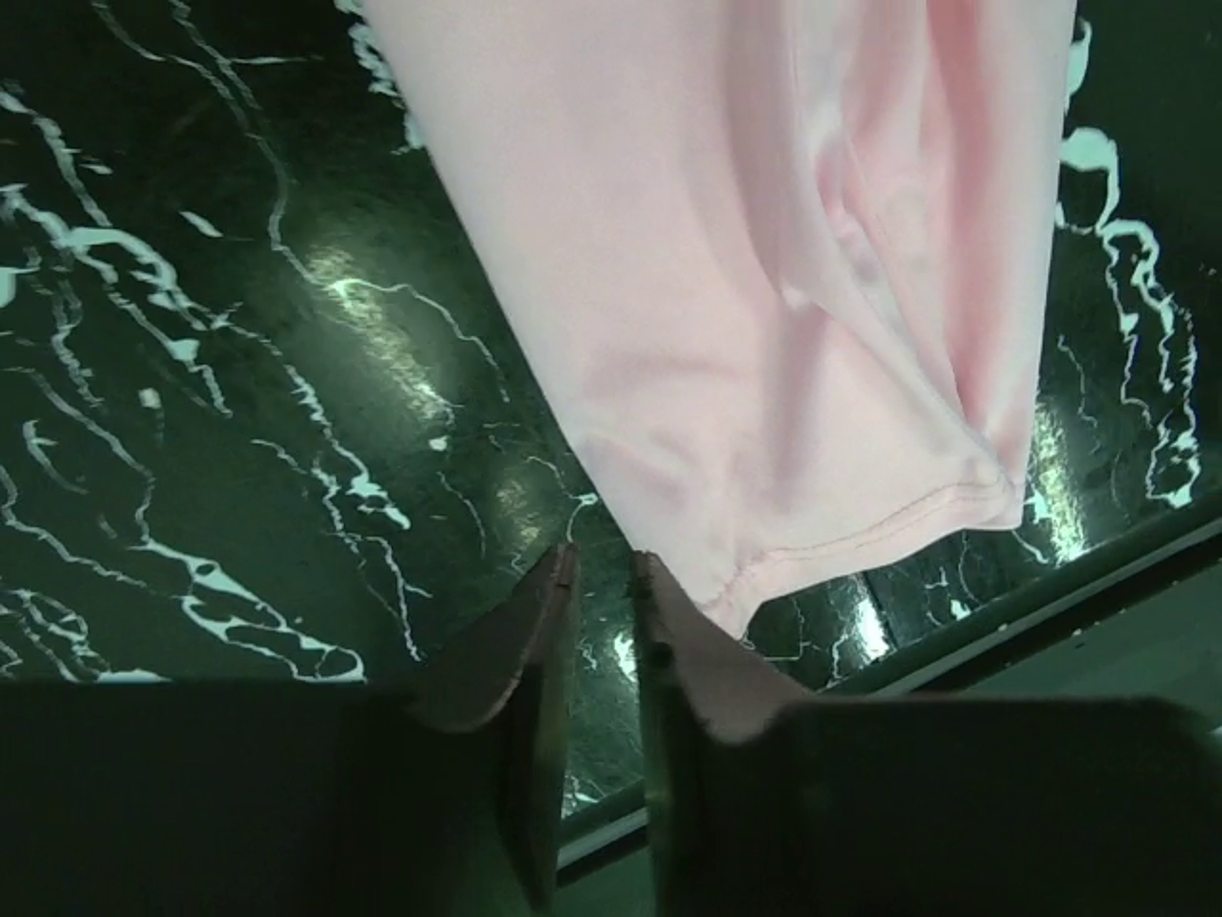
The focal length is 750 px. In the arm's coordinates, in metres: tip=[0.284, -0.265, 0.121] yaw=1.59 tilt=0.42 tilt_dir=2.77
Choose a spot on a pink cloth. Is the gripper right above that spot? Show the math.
Pink cloth: pixel (757, 220)
Spot straight below the gripper: (552, 375)
Offset right in the image ≈ 0.063 m
Offset up in the image ≈ 0.049 m
Image right, in the arm's axes = (cos(yaw), sin(yaw)) = (cos(1.59), sin(1.59)) = (-0.019, 1.000)
Image up, in the arm's axes = (-sin(yaw), cos(yaw)) = (-1.000, -0.019)
Move = offset right × image right + offset up × image up = 0.063 × (-0.019, 1.000) + 0.049 × (-1.000, -0.019) = (-0.050, 0.062) m
Goal = tip + move = (0.284, -0.265) + (-0.050, 0.062) = (0.234, -0.203) m
Distance to move = √((-0.050)² + 0.062²) = 0.080 m
Lined up (within 0.02 m)? 0.080 ≥ 0.02, so no
